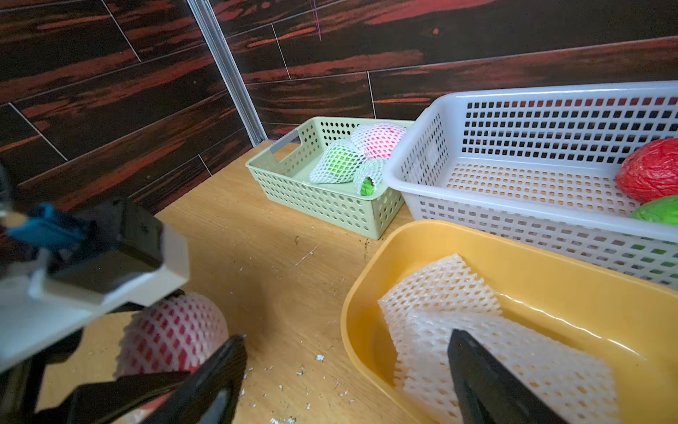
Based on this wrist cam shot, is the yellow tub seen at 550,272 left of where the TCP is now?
no
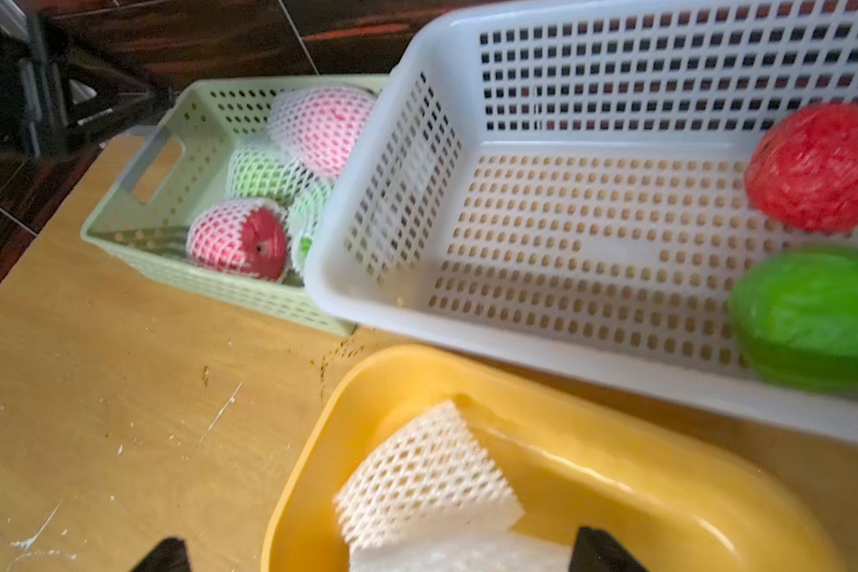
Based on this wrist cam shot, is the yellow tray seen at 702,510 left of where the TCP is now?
no
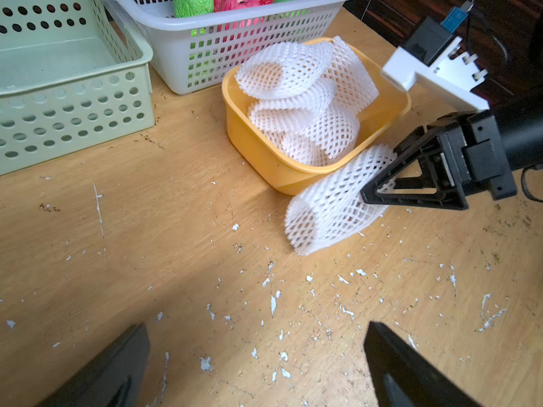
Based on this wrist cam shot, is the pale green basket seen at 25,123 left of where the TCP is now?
yes
